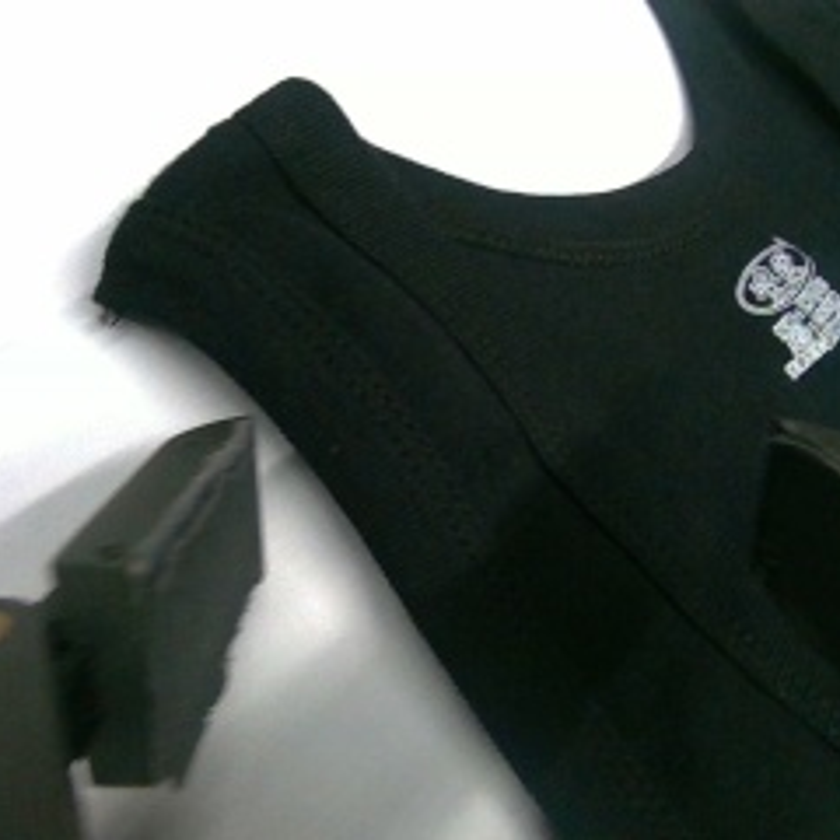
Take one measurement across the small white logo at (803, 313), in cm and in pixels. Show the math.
Real size ≈ 2.4 cm
Opposite edges: (750, 260), (834, 344)
Size in pixels = √((834 - 750)² + (344 - 260)²) = 119 px
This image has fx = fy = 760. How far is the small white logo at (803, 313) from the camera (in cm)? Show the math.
Depth = focal length × real size / size in pixels = 760 × 2.4 / 119 = 15.3 cm
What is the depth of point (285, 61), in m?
0.144
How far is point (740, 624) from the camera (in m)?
0.120
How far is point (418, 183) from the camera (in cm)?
13.7
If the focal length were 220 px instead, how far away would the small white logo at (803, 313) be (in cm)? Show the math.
Depth = focal length × real size / size in pixels = 220 × 2.4 / 119 = 4.4 cm
